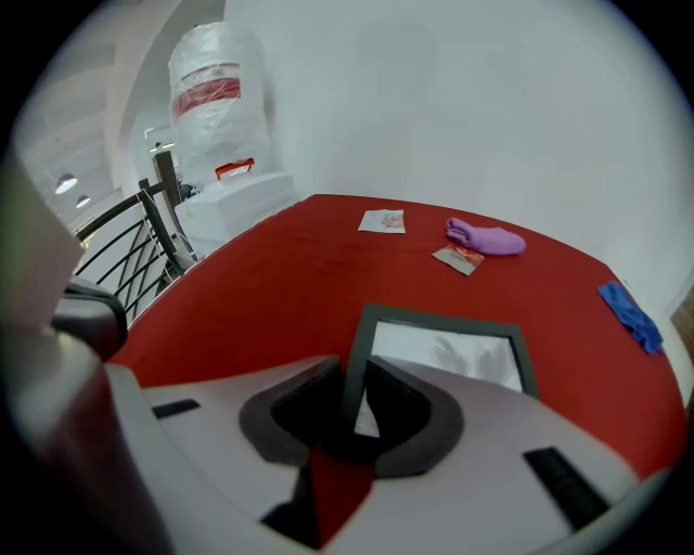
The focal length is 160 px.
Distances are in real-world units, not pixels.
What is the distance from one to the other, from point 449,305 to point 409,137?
432 millimetres

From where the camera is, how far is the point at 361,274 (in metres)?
0.198

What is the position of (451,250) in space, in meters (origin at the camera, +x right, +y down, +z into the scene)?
(0.156, -0.040, 0.231)

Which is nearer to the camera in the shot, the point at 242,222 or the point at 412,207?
the point at 242,222

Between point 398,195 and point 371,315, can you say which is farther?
point 398,195

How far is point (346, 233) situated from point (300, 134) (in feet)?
1.370

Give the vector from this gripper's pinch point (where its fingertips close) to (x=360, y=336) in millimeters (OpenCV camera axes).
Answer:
(15, -4, 23)

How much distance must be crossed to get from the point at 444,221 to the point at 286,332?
0.366 m

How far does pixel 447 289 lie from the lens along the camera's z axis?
173 mm

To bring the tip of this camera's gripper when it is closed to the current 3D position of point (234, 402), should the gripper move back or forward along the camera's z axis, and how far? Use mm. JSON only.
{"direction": "back", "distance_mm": 65}

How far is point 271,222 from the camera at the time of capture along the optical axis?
346 millimetres

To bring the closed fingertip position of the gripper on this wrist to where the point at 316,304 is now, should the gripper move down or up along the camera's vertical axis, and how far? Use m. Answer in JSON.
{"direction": "up", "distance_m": 0.025}

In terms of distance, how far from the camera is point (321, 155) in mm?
436

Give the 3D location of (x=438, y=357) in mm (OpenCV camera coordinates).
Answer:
(73, 67, 119)

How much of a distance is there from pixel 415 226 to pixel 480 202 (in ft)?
0.863

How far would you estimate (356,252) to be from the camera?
0.237 metres

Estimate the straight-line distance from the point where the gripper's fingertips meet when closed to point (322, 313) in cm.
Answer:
5.6

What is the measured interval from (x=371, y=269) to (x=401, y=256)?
54 millimetres

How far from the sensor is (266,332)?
14.0 cm

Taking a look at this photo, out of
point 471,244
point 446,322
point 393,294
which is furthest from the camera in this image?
point 471,244

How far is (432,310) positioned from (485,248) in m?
0.163

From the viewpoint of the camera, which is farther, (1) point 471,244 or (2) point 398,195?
(2) point 398,195

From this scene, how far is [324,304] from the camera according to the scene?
0.544 ft

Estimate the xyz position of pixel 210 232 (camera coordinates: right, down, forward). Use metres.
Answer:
(-0.346, -0.110, 0.326)

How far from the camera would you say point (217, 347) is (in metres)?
0.124

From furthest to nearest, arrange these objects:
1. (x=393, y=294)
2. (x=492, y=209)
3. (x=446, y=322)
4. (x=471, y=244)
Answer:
(x=492, y=209)
(x=471, y=244)
(x=393, y=294)
(x=446, y=322)

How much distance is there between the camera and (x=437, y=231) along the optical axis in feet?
0.941
